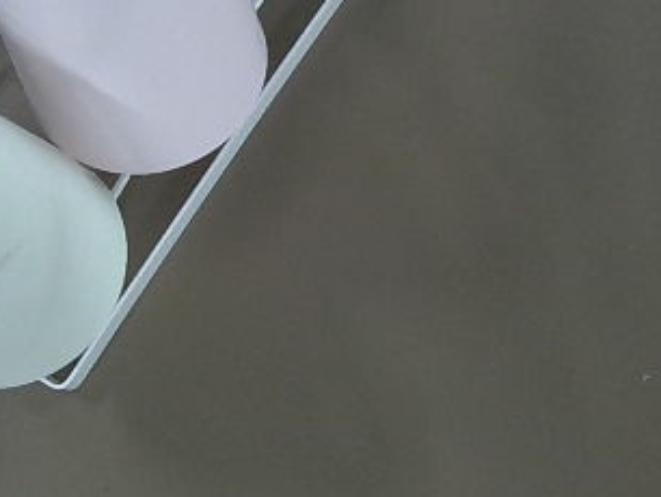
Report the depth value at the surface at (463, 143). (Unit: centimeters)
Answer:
38.9cm
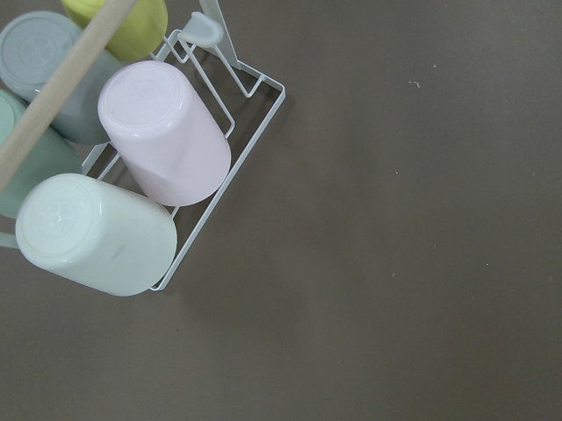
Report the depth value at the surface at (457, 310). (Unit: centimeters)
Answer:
36.2cm
